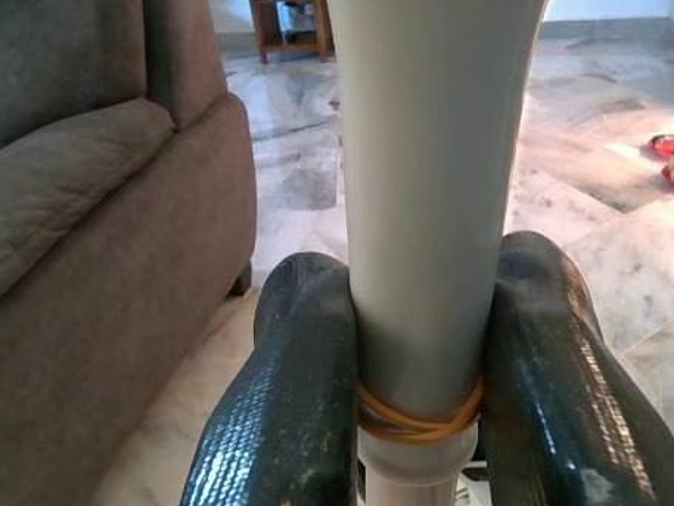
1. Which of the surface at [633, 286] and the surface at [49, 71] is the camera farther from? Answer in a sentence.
The surface at [633, 286] is further.
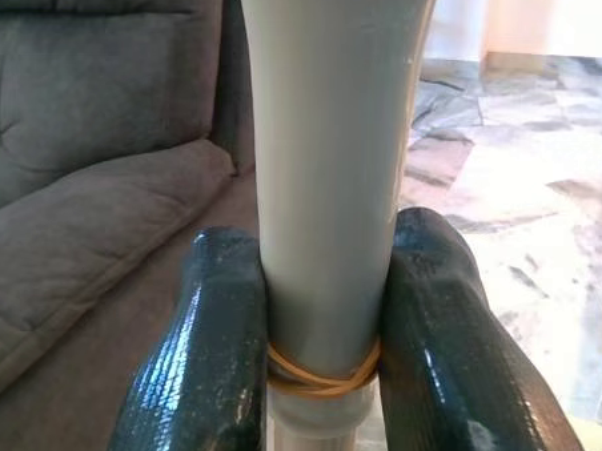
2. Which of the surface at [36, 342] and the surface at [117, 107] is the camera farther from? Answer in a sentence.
The surface at [117, 107] is further.
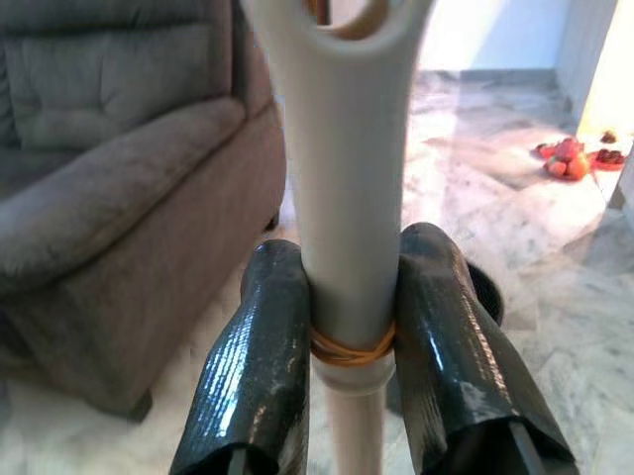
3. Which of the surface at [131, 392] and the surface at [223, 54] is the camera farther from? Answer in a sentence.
The surface at [223, 54] is further.
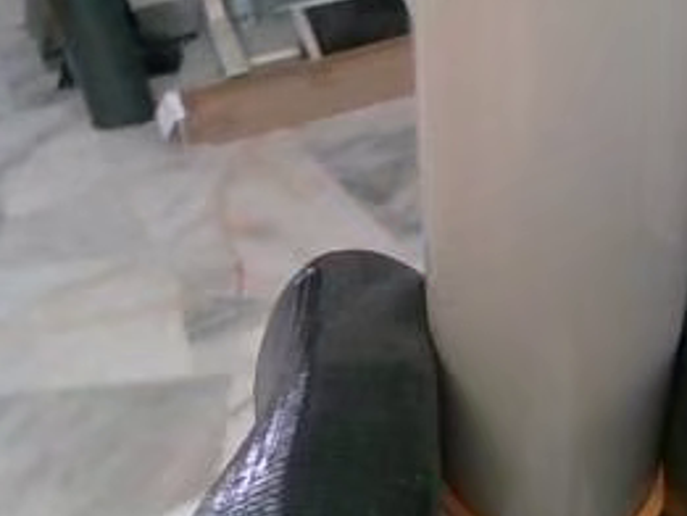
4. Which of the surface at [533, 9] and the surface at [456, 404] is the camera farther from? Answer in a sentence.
The surface at [456, 404] is further.
